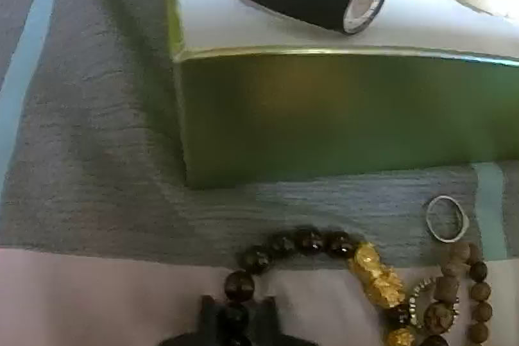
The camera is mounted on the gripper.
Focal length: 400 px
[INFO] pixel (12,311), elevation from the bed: 0 cm.
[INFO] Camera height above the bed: 13 cm.
